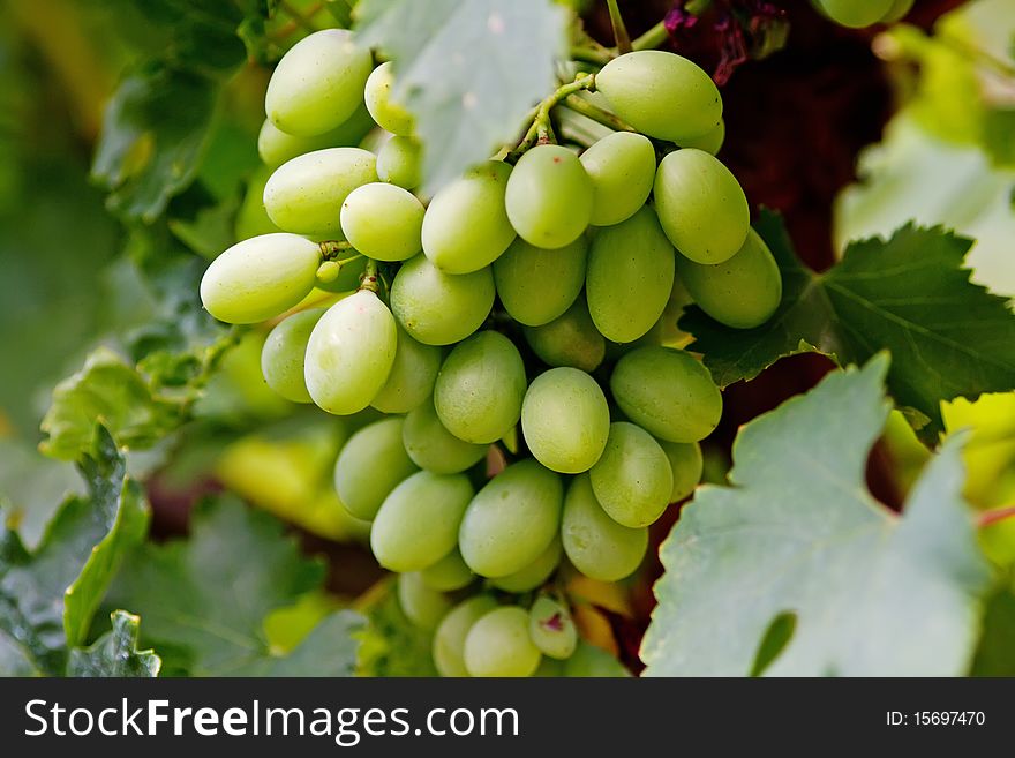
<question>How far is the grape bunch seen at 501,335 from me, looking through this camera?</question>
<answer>Close to 312 millimeters.</answer>
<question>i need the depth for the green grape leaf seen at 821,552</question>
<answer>Depth: 268 millimeters.</answer>
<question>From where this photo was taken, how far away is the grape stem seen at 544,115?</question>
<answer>About 296 millimeters.</answer>
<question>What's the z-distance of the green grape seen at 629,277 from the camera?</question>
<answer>The depth is 293 millimeters.</answer>
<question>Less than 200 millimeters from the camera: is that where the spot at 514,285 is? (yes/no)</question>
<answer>No</answer>
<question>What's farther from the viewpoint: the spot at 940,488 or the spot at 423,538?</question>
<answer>The spot at 423,538.</answer>
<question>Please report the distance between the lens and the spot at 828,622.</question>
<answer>The depth is 259 millimeters.</answer>
